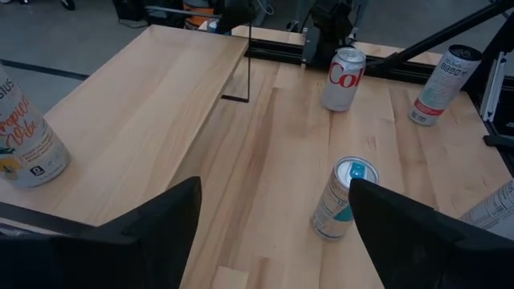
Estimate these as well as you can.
Straight-line range from the fingertips to the Coke can at column 348, row 60: 18 inches.
